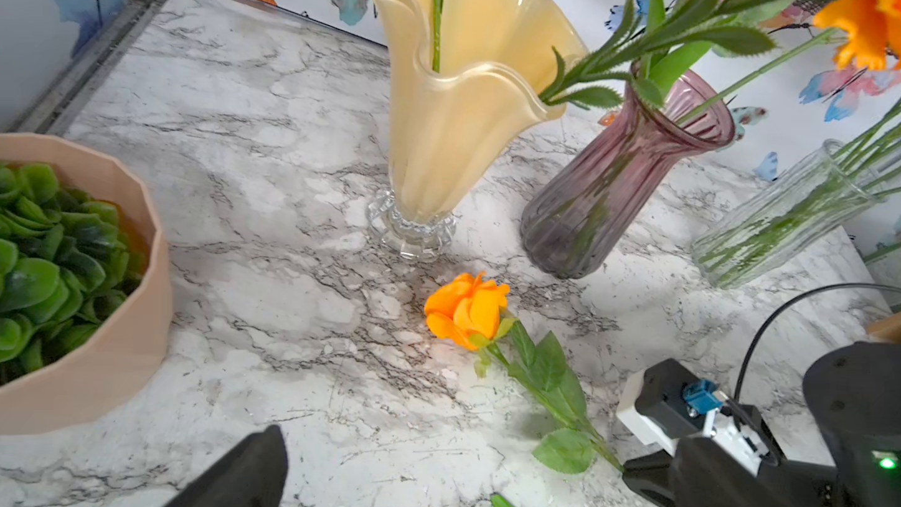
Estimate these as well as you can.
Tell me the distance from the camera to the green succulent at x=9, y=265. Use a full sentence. In this image, the depth of the green succulent at x=9, y=265 is roughly 19.2 centimeters.
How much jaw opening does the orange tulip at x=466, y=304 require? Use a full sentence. The real width of the orange tulip at x=466, y=304 is roughly 5.8 centimeters.
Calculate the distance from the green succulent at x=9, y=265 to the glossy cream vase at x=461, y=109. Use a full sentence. The actual distance between the green succulent at x=9, y=265 and the glossy cream vase at x=461, y=109 is close to 22.8 centimeters.
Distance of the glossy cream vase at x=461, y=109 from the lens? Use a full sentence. Along the camera's viewing axis, the glossy cream vase at x=461, y=109 is 24.7 centimeters out.
